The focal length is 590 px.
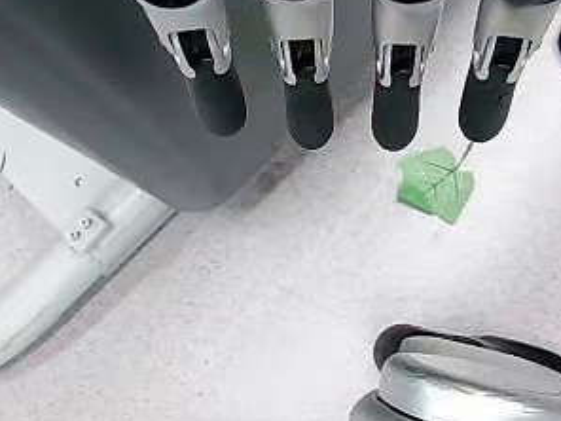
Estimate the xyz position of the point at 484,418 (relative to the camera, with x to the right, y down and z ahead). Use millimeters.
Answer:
(68, 69, 184)

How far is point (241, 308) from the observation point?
1.988 ft

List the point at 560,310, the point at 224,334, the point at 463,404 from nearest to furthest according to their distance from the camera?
the point at 463,404 → the point at 560,310 → the point at 224,334

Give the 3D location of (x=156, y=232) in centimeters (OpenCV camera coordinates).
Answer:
(-12.7, 2.6, 65.3)

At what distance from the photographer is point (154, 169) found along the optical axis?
0.431 meters

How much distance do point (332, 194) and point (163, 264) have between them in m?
0.189

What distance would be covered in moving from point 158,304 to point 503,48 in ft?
1.718

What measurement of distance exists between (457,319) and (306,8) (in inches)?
18.06

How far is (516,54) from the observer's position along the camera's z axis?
15.4 cm

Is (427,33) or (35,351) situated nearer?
(427,33)

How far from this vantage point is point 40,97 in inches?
12.19

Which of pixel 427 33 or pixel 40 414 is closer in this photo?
pixel 427 33

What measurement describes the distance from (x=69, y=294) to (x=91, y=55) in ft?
1.191

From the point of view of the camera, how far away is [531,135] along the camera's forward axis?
60.5 cm

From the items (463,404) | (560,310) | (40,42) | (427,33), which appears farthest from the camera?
(560,310)

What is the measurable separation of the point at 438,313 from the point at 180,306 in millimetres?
261

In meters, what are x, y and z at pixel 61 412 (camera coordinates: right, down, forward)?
(-0.218, 0.203, 0.609)

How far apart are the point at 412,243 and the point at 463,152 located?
0.366ft

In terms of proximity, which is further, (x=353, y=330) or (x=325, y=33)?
(x=353, y=330)

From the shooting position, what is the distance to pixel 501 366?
0.236 metres

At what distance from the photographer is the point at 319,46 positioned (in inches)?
6.55

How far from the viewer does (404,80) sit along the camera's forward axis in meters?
0.171

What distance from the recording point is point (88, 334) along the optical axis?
62.8 centimetres
